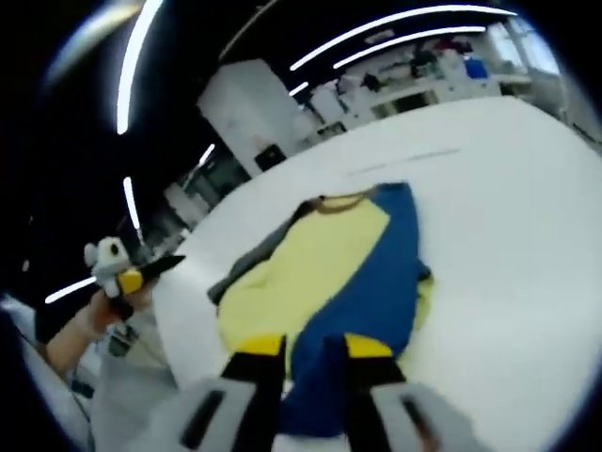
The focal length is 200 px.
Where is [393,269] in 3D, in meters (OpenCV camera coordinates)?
(0.078, 0.025, 0.171)

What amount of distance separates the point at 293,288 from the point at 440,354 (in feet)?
0.616

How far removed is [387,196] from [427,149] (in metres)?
0.199

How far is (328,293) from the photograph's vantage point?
214 millimetres

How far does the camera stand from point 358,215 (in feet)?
0.973

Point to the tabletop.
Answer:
[508,217]

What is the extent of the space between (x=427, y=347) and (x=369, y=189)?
0.927 ft

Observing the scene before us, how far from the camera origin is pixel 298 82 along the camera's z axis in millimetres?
3885

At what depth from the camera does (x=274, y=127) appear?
8.188 feet

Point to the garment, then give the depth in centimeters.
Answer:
[320,273], 24.6 centimeters

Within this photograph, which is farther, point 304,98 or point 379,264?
point 304,98

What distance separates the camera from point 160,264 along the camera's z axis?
0.273m

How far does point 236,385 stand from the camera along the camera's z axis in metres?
0.060

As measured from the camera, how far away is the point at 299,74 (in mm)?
4021

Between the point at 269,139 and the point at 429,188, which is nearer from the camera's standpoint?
the point at 429,188

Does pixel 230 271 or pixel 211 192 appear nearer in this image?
pixel 230 271

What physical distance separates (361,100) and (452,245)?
2409 millimetres

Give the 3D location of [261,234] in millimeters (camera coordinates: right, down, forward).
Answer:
(-122, -22, 487)

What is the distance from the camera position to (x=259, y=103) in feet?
7.545
